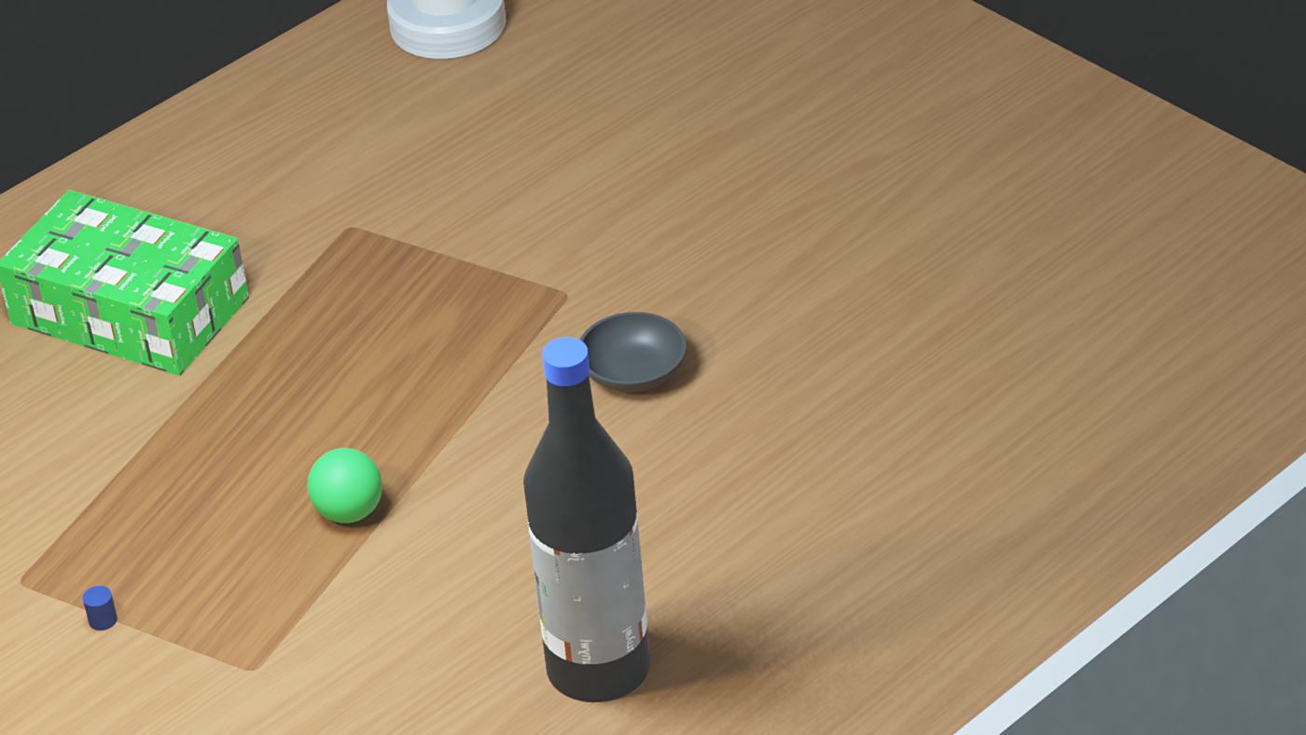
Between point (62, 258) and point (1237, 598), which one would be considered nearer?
point (1237, 598)

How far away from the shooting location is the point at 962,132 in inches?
112.14

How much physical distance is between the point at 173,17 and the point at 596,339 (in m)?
1.827

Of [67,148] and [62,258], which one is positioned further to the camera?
[67,148]

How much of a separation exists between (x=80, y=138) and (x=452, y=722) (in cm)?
193.9

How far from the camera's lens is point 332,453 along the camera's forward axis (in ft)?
8.241

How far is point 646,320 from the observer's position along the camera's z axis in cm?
265.8

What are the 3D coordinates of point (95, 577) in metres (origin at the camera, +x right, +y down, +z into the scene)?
(-0.420, 0.159, 2.506)

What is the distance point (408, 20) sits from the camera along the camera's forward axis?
296.4 centimetres

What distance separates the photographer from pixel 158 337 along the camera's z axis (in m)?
2.654

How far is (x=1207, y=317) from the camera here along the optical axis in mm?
2650

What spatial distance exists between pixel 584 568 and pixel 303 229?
626mm

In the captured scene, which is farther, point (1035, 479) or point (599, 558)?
point (1035, 479)

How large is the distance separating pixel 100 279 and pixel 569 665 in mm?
569

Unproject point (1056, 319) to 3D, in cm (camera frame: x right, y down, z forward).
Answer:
(32.3, -3.8, 265.9)

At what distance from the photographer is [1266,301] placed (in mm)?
2659

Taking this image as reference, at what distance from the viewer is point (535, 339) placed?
2680mm

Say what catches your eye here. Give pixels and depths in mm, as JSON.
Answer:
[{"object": "ball", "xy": [344, 485], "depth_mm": 2495}, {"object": "cylinder", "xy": [100, 607], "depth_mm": 2448}]
